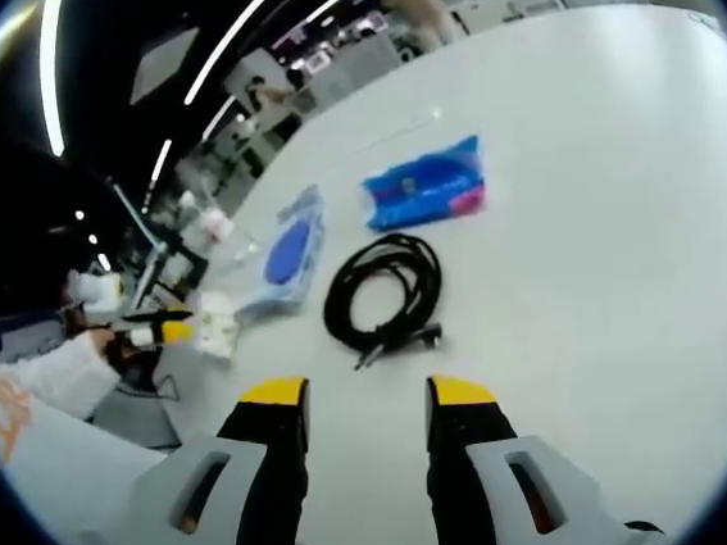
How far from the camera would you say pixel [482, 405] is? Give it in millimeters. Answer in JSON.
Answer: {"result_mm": 80}
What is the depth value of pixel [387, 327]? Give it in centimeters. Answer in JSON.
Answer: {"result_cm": 18.7}
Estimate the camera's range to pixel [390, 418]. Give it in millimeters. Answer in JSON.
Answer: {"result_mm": 162}
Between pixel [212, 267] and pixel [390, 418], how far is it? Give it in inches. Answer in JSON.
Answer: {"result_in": 26.3}
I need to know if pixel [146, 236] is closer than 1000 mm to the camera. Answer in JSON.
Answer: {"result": true}
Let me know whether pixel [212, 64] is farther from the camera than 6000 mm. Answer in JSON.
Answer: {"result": false}
